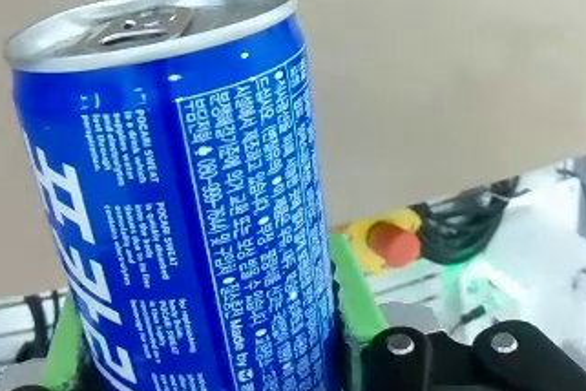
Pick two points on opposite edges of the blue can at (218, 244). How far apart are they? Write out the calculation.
Physical span ≈ 4.6 cm
Edge pixels: (66, 277), (323, 223)
Span in the image = √((323 − 66)² + (277 − 223)²) = 263 px
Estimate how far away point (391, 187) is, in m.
0.540
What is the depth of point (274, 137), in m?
0.102
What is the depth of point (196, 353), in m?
0.106
